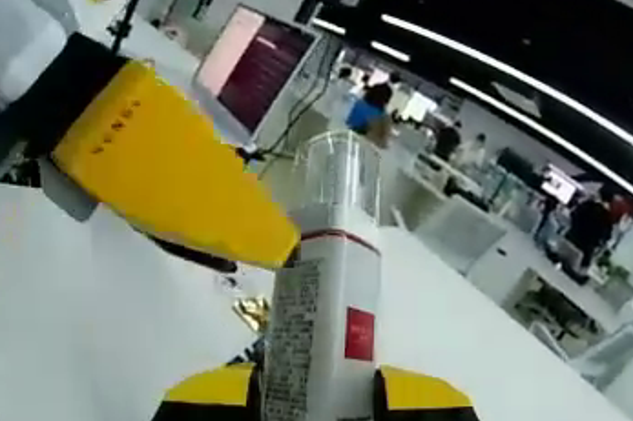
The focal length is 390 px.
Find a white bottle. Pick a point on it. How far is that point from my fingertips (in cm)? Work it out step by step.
Where the fingertips would meet: at (358, 346), depth ≈ 12.8 cm
White bottle: at (318, 339), depth ≈ 10.2 cm
Ahead = object depth - fingertip depth = 10.2 - 12.8 = -2.6 cm
Right of the fingertips ≈ -1.4 cm
Down from the fingertips ≈ -1.3 cm
Total distance = √(ahead² + right² + down²) = √((-2.6)² + (-1.4)² + (-1.3)²) = 3.2 cm
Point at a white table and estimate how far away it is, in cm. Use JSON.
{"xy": [119, 339], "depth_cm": 33.6}
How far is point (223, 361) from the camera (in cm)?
39.4
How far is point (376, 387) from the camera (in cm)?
9.8
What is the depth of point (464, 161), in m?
5.56
